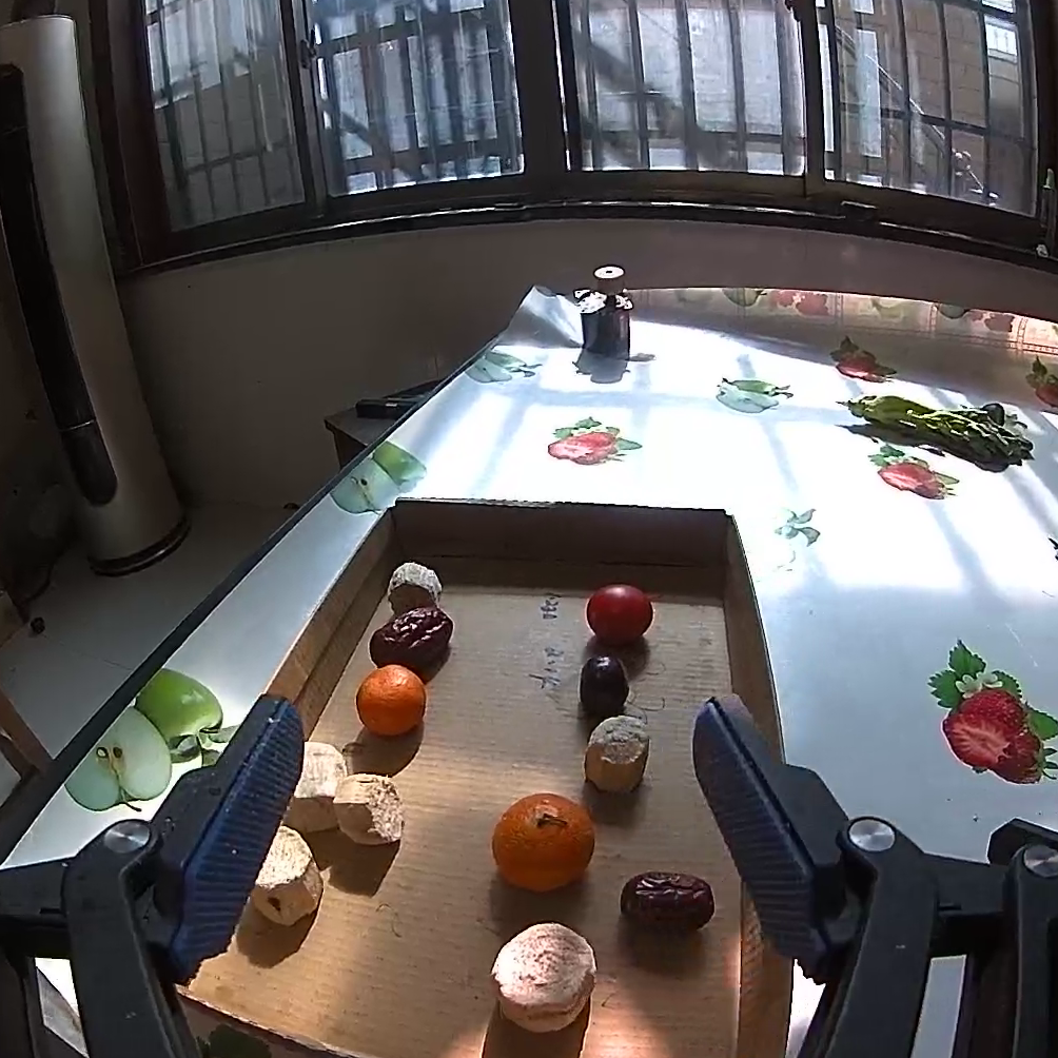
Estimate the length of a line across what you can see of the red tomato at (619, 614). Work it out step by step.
Real size ≈ 3.2 cm
Edge pixels: (586, 614), (652, 614)
Size in pixels = 652 − 586 = 66 px
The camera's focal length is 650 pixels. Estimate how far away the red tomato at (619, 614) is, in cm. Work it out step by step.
Distance from the camera = focal length × real size / size in pixels = 650 × 3.2 / 66 = 31.5 cm
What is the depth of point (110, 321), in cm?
154.3
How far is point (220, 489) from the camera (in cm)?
198.9
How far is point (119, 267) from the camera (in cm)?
164.4
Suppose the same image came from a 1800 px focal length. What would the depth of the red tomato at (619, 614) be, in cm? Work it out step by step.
Distance from the camera = focal length × real size / size in pixels = 1800 × 3.2 / 66 = 87.3 cm
